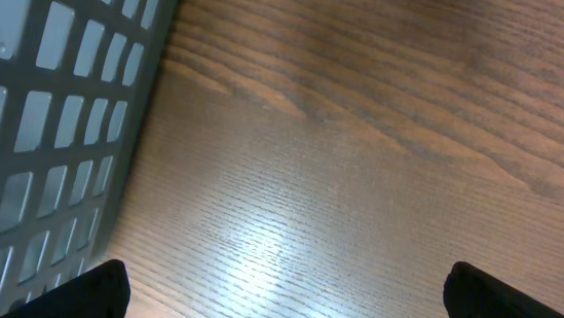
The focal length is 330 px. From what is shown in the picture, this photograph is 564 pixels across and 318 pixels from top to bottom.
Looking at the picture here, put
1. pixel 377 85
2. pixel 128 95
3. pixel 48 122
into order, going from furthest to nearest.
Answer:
pixel 377 85 → pixel 128 95 → pixel 48 122

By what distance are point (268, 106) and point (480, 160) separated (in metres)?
0.16

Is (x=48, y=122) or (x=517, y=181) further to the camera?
(x=517, y=181)

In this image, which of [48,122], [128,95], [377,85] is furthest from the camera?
[377,85]

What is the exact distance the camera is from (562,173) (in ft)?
0.74

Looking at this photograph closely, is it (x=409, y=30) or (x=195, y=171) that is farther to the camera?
(x=195, y=171)

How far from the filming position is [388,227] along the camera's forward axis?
0.24 metres

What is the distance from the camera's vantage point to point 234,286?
26.3cm

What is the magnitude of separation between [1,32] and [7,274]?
111mm

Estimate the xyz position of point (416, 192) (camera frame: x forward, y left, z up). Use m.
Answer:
(0.240, -0.097, -0.025)

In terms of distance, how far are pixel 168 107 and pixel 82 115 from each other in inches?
3.65

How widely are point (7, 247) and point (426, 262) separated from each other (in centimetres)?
25.0

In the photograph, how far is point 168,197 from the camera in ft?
0.87

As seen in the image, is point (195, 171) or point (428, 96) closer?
point (428, 96)

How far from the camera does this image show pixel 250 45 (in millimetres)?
249

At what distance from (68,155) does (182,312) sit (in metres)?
0.16

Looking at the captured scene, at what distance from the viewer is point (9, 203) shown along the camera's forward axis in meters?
0.14

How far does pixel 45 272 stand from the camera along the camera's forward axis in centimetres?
18.4

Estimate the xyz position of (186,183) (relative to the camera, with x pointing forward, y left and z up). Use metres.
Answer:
(0.263, 0.075, -0.019)

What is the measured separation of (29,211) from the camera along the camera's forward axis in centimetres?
15.4

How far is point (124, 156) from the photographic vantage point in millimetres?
243

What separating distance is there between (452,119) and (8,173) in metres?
0.25

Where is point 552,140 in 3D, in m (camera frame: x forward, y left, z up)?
(0.225, -0.185, 0.013)
